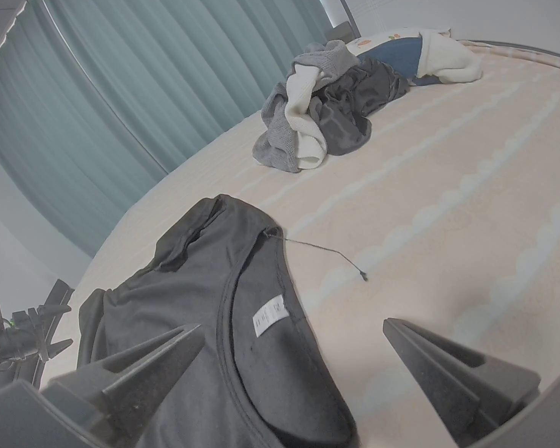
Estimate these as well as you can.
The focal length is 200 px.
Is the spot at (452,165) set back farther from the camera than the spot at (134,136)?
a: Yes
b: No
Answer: b
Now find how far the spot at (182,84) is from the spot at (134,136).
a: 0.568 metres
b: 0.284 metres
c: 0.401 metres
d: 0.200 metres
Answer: a
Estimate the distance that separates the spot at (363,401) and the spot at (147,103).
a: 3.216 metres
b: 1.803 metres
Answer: b
